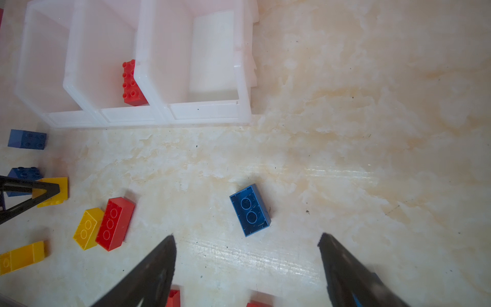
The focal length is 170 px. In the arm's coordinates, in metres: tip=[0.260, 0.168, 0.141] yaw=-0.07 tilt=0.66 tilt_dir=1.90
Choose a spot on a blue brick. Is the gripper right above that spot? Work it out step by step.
Blue brick: pixel (249, 209)
Going straight down, the gripper lands at: (274, 203)
Offset right in the picture: about -0.029 m
Offset up in the picture: about -0.006 m
Picture right, in the arm's axes = (cos(yaw), sin(yaw)) = (cos(-0.07), sin(-0.07)) = (0.998, -0.070)
Picture up, in the arm's axes = (-sin(yaw), cos(yaw)) = (0.070, 0.998)
Move = offset right * picture right + offset up * picture up = -0.029 * (0.998, -0.070) + (-0.006) * (0.070, 0.998) = (-0.029, -0.004) m
New position = tip + move = (0.260, 0.168) + (-0.029, -0.004) = (0.231, 0.164) m
Distance to move = sqrt((-0.029)^2 + (-0.004)^2) = 0.029 m
Lined up (within 0.02 m)? 0.029 >= 0.02, so no
